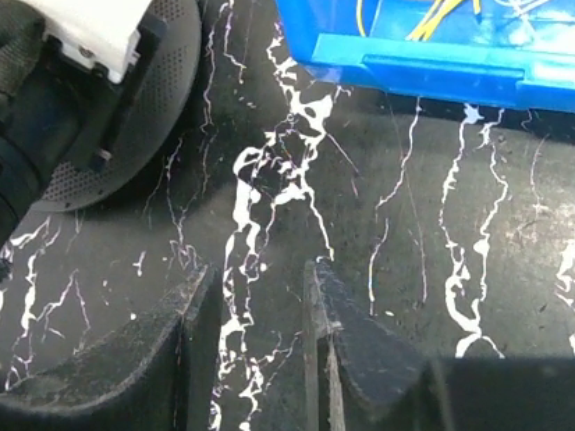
Question: Is the spot at pixel <187, 345> more distant from the camera than 30 centimeters? Return a boolean.
Answer: False

Question: What distance separates the spot at pixel <313, 166> from the camera?
Answer: Approximately 34.9 centimeters

Question: Depth reading at the spot at pixel <164, 184>?
Answer: Approximately 39.6 centimeters

